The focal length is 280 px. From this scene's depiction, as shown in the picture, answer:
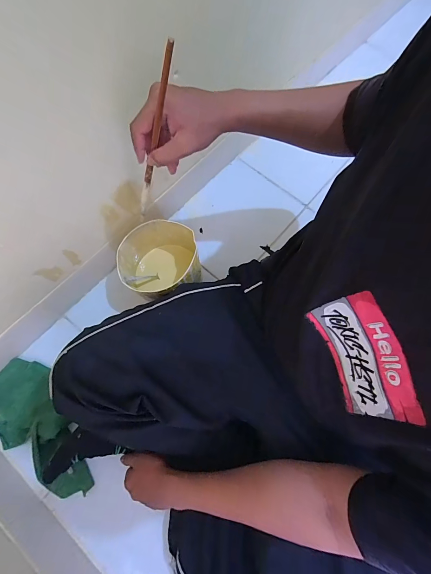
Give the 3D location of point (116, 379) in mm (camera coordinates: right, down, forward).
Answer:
(-143, 133, 415)

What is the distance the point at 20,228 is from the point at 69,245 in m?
0.080

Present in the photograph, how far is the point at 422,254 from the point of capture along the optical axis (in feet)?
0.700

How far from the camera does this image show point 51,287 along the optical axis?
55.9 cm

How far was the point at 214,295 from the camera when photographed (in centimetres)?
47.6

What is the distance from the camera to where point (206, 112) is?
349 millimetres

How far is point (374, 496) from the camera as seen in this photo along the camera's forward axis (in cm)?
29.0

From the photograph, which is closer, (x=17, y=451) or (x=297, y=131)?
(x=297, y=131)

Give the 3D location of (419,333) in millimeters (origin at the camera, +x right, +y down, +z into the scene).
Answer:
(158, 36, 218)

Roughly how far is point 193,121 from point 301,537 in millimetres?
520

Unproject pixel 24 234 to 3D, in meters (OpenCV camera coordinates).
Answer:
(-0.313, -0.088, 0.472)

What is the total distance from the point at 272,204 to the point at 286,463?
1.854ft

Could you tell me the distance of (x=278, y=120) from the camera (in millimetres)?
371

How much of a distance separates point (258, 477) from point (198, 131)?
0.468 metres

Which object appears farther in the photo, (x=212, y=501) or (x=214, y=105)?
(x=212, y=501)

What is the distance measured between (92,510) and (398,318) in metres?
0.627

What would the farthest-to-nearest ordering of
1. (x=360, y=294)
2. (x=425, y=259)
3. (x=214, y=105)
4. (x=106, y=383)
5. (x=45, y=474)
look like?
(x=45, y=474)
(x=106, y=383)
(x=214, y=105)
(x=360, y=294)
(x=425, y=259)

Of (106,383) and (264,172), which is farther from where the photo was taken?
(264,172)

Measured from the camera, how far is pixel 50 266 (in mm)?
524

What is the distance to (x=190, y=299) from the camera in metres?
0.466

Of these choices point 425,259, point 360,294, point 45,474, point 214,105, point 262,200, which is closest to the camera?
point 425,259

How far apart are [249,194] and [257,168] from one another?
0.079 m

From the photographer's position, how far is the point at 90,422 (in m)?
0.419
